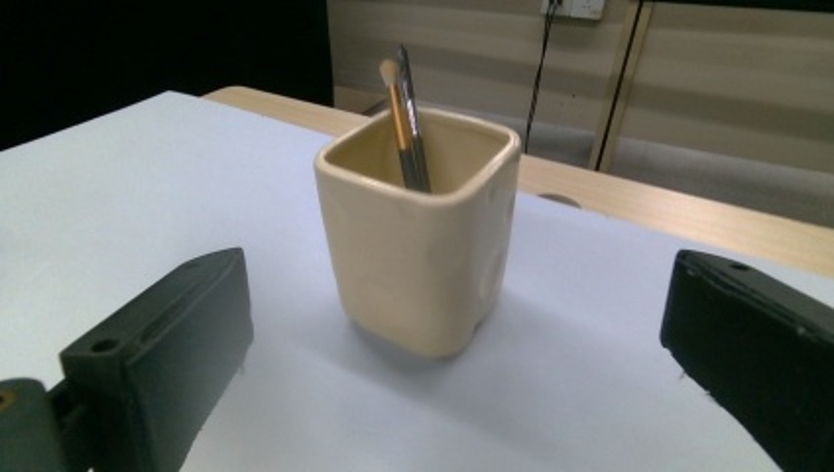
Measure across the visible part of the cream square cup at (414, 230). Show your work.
Actual span ~ 9.9 cm
Opposite edges: (323, 218), (508, 243)
Apparent span = sqrt((508 - 323)**2 + (243 - 218)**2) = 187 px
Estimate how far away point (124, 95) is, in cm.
87.5
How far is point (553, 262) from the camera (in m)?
0.301
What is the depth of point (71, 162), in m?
0.434
